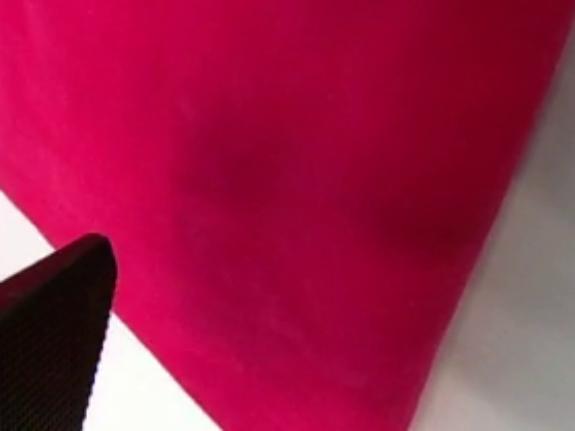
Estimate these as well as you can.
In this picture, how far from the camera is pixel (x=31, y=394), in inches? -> The depth is 4.8 inches.
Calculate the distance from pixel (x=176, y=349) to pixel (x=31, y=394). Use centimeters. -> Close to 8.8 centimeters.
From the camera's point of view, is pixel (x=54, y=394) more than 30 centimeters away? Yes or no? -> No.
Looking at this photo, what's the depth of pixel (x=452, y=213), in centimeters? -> The depth is 15.3 centimeters.
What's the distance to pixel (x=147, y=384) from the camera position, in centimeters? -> It's about 25.4 centimeters away.
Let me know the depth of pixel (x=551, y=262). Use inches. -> Roughly 5.8 inches from the viewpoint.
